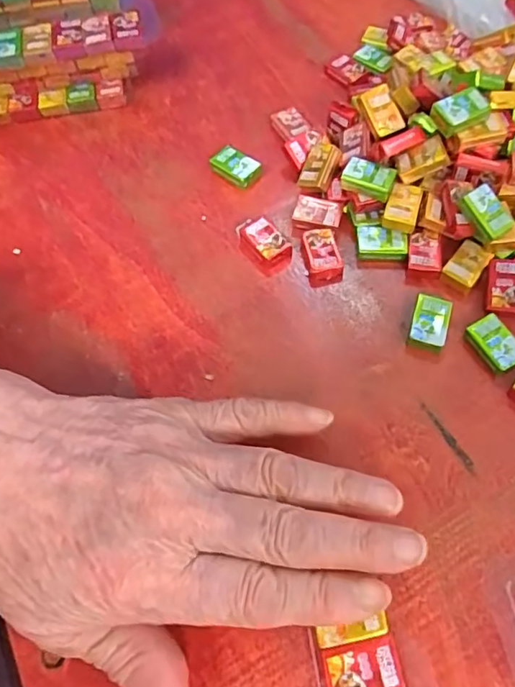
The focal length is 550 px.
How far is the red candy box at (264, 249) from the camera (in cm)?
28.1
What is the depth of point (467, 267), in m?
0.268
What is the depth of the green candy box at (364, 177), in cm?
28.0
